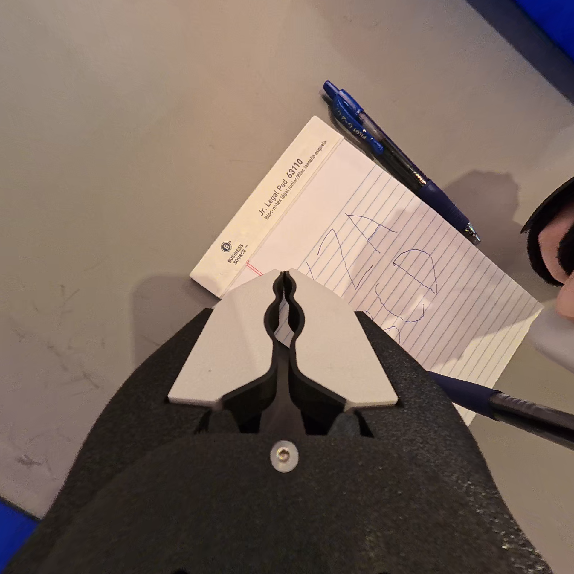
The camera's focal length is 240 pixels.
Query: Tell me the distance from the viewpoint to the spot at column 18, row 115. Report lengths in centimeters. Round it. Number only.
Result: 13
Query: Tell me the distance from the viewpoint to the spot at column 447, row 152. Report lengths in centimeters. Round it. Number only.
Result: 17
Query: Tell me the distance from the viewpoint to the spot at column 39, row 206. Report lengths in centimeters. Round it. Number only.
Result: 13
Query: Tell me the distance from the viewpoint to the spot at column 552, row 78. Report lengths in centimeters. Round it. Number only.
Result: 18
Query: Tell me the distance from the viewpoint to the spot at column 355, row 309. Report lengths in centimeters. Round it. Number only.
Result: 15
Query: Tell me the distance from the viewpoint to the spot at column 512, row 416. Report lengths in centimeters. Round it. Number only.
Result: 8
